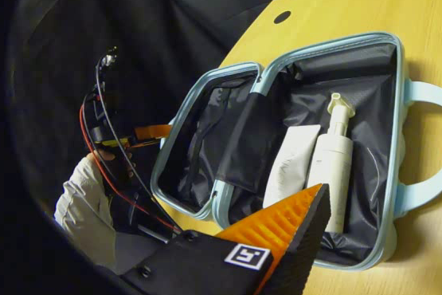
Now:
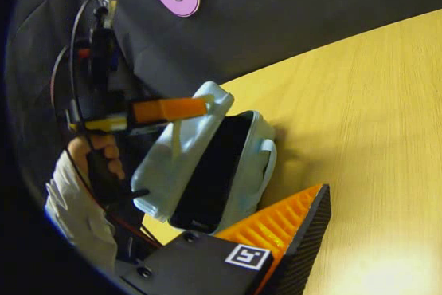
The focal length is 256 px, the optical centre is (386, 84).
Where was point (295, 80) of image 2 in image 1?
[415, 5]
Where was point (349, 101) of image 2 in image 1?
out of view
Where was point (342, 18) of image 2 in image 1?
out of view
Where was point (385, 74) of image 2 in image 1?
out of view
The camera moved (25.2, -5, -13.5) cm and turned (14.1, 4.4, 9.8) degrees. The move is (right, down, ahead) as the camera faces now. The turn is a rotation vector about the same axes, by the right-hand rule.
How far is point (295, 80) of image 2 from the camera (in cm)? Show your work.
Same point in image 1: (415, 5)
Lens distortion: too large to triangulate
Estimated depth ≈ 68.7 cm
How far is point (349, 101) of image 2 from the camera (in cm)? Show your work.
Same point in image 1: out of view, so can't triangulate
Estimated depth ≈ 53.1 cm
